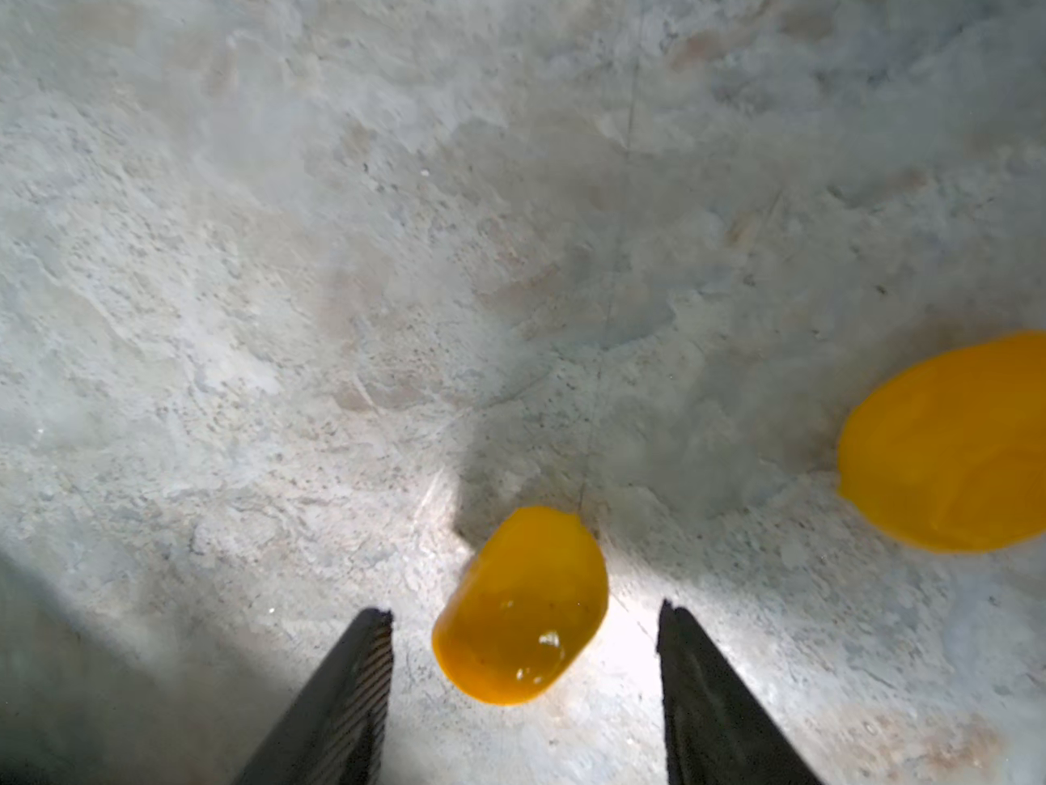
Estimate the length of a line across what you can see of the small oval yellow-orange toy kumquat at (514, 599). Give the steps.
Physical size ≈ 2.4 cm
Endpoints: (469, 566), (582, 649)
Size in the image = √((582 - 469)² + (649 - 566)²) = 140 px
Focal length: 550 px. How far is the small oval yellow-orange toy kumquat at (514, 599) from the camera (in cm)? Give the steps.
Depth = focal length × physical size / size in the image = 550 × 2.4 / 140 = 9.4 cm
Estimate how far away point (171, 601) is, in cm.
13.6
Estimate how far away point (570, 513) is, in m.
0.103
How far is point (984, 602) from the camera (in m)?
0.098
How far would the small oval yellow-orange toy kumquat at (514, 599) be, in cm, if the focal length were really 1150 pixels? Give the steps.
Depth = focal length × physical size / size in the image = 1150 × 2.4 / 140 = 19.7 cm
